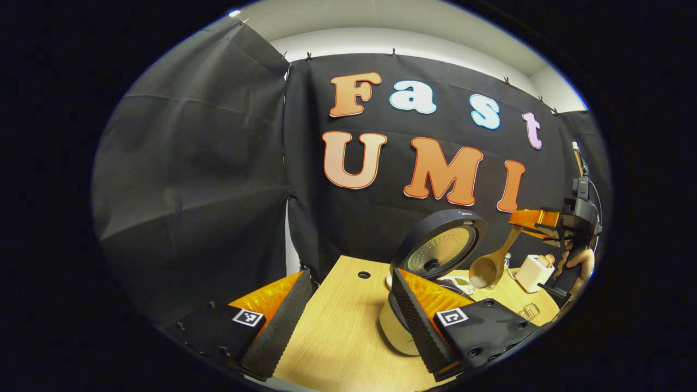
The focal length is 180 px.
Is the rice cooker at pixel (400, 326) out past 8 inches from the camera?
(A) No
(B) Yes
(B) Yes
Can you tell me whether the point at (446, 258) or the point at (242, 130) is closer to the camera?
(A) the point at (446, 258)
(B) the point at (242, 130)
(A) the point at (446, 258)
Which object has the greater depth, the point at (339, 92) or the wooden table at pixel (337, 326)?
(A) the wooden table at pixel (337, 326)
(B) the point at (339, 92)
(B) the point at (339, 92)
